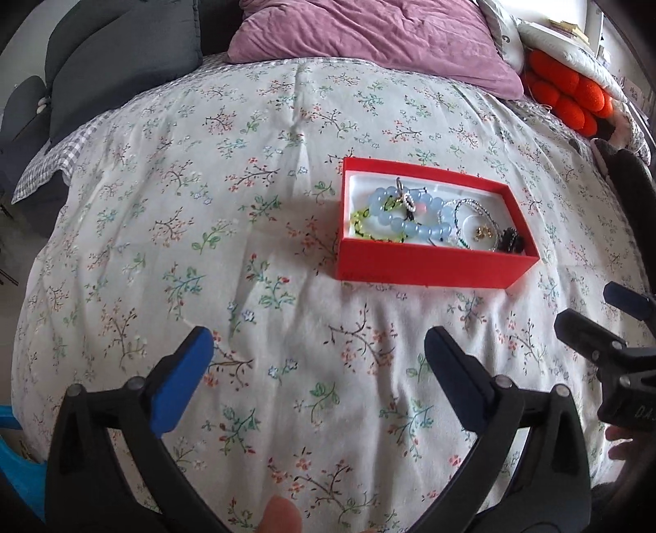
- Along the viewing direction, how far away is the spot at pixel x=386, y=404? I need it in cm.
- 15.4 cm
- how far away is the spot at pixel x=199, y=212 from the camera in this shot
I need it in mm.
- 240 mm
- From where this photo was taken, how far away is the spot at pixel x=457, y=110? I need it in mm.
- 323 mm
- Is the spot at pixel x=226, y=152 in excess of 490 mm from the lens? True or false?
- False
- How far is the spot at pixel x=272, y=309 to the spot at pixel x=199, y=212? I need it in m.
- 0.135 m
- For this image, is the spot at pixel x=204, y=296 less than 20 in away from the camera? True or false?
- True
